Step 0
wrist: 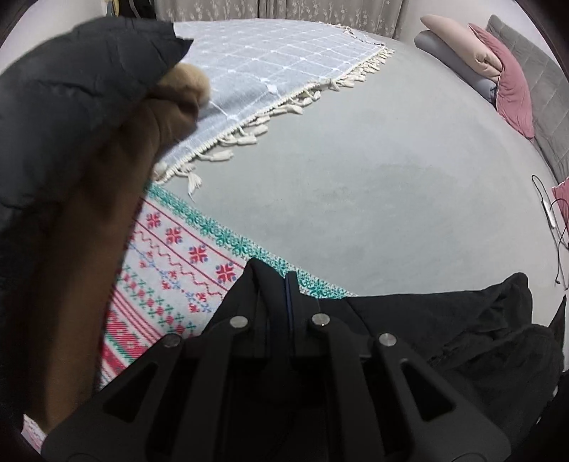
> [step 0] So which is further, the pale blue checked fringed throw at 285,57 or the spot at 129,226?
pale blue checked fringed throw at 285,57
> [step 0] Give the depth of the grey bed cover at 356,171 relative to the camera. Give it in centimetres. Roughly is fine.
22
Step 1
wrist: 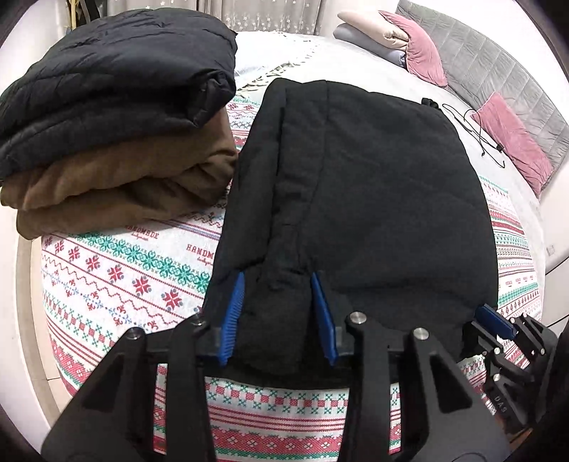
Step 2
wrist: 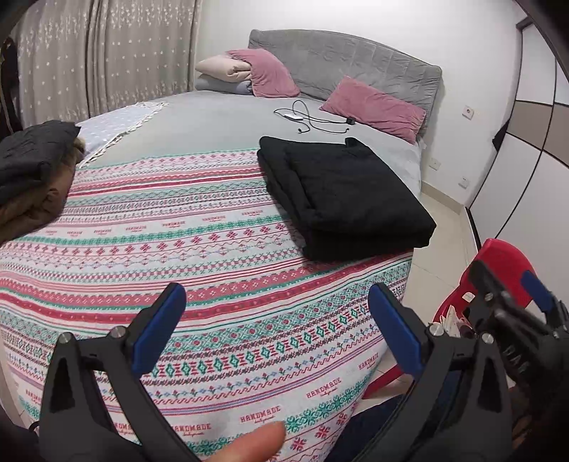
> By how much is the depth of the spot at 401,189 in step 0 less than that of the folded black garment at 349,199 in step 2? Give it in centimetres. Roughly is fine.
11
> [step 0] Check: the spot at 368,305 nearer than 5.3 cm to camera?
nope
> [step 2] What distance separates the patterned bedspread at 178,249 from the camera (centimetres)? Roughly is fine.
31
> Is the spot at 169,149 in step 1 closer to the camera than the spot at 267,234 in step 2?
yep
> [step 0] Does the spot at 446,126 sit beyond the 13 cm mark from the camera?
yep
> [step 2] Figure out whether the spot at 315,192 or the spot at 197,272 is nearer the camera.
spot at 197,272
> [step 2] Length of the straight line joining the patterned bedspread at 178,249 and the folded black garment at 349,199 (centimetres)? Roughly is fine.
27
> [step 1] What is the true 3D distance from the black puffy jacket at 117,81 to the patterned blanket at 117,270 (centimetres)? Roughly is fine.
14
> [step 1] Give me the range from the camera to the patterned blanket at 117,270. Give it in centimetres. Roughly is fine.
14
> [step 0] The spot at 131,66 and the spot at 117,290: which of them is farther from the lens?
spot at 117,290
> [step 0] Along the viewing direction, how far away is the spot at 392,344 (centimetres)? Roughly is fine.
6
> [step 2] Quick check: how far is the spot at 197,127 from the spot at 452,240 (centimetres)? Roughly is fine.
162
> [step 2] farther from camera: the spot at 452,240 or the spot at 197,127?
spot at 452,240
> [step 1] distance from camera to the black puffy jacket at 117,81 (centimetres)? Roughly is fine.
8
